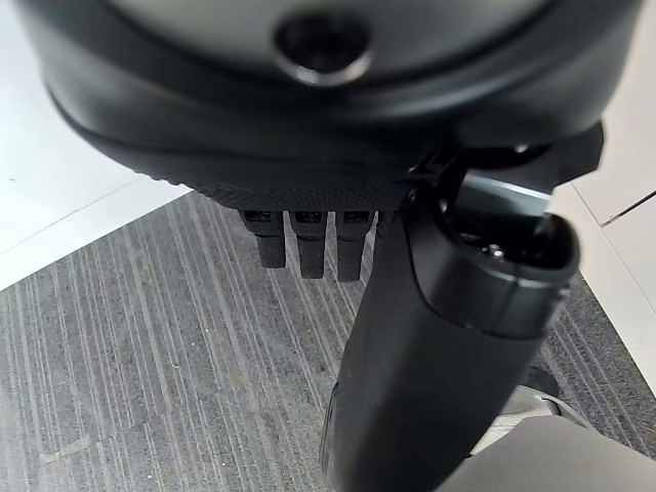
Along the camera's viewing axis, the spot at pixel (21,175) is 21.0 inches out.
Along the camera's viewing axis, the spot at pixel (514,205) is 2.3 inches out.
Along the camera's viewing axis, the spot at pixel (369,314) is 3.2 inches out.
